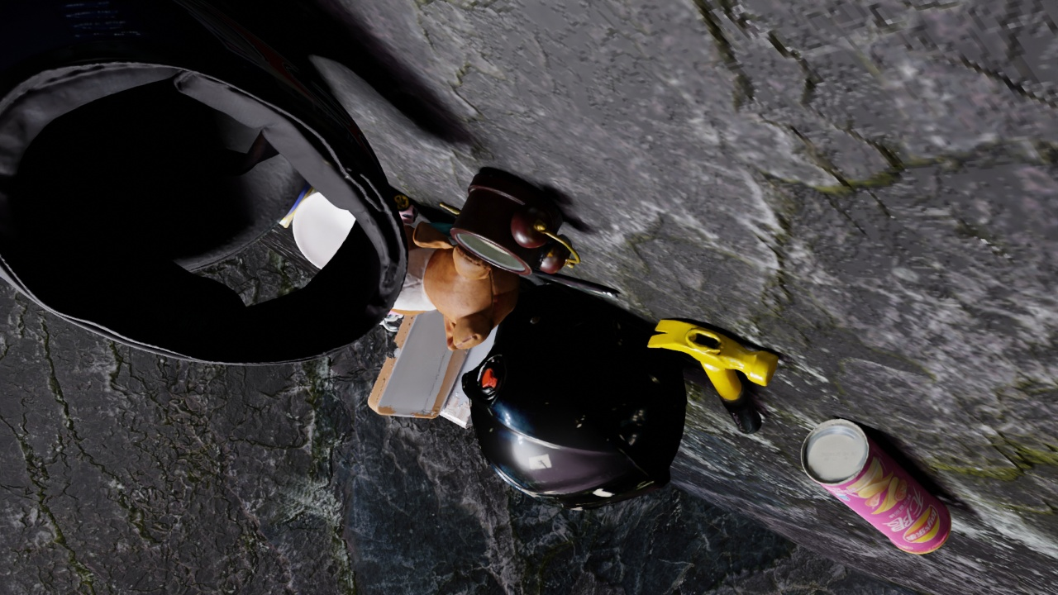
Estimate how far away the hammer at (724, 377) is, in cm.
80.5
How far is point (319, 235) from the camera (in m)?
0.927
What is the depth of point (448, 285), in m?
0.753
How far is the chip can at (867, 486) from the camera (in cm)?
79.4
